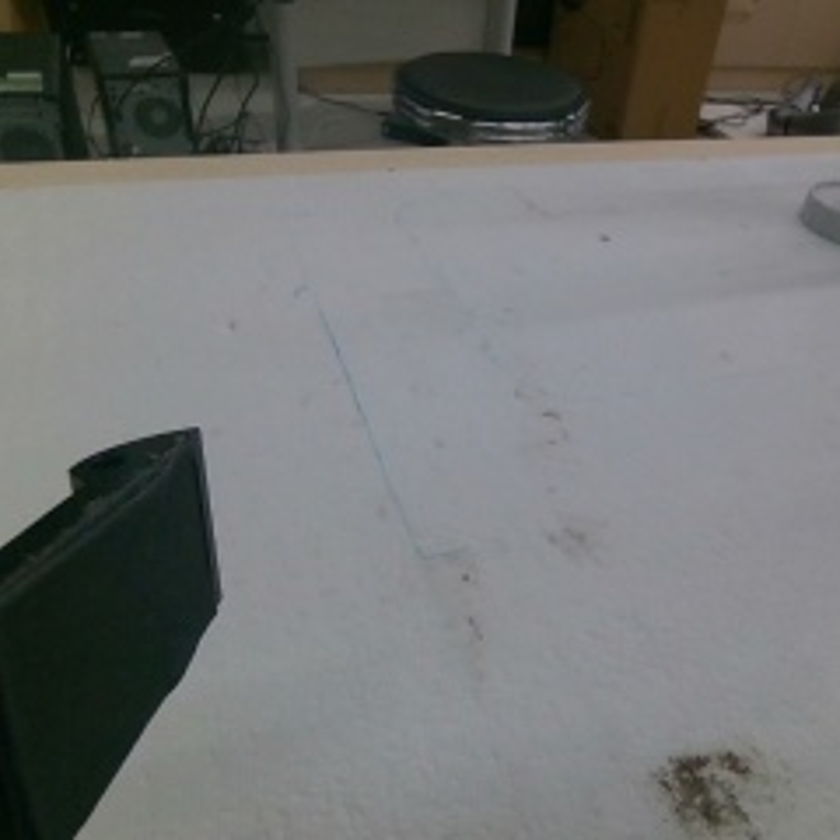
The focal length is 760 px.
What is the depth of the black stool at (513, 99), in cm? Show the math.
Real span ~ 29.3 cm
Edges: (397, 99), (586, 99)
Span in the image = 586 - 397 = 189 px
Depth = focal length * real span / span in the image = 760 * 29.3 / 189 = 117.8 cm
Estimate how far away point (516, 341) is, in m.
0.29
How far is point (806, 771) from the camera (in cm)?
16.6
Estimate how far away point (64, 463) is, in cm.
21.3
